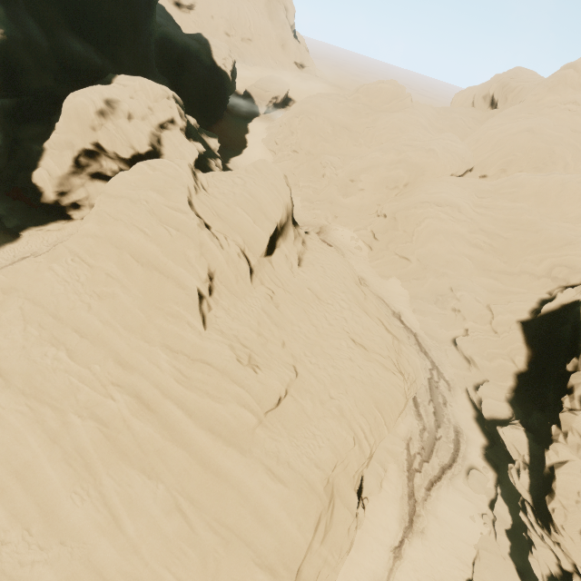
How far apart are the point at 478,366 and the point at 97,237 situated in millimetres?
29436

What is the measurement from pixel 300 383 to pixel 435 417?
1599cm

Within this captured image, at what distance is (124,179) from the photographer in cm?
1770

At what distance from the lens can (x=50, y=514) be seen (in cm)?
1073

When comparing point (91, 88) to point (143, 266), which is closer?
point (143, 266)

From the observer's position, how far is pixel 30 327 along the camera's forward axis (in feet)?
43.7

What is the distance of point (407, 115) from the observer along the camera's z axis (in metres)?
40.5

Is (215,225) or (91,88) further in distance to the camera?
(91,88)

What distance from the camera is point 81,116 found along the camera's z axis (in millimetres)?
24750

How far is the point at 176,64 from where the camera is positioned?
162 feet

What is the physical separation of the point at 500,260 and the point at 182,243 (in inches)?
1164

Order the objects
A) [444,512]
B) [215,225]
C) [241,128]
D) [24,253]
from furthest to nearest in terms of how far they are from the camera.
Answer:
[241,128] → [24,253] → [444,512] → [215,225]

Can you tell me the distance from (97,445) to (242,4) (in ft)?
335

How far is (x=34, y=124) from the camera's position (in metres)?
28.7

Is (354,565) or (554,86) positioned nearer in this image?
(354,565)

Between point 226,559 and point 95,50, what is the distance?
48080mm

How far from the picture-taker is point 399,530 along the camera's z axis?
778 inches

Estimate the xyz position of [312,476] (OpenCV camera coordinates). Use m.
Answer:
(0.94, 7.88, 12.34)

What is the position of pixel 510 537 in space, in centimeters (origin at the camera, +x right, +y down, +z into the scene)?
(1436, 1614, 1895)

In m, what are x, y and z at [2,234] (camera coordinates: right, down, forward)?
(-26.59, -5.15, 26.80)

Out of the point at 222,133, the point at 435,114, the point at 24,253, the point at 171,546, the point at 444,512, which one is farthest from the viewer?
the point at 222,133

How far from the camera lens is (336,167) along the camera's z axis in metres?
41.8

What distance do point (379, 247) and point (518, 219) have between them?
45.2 feet
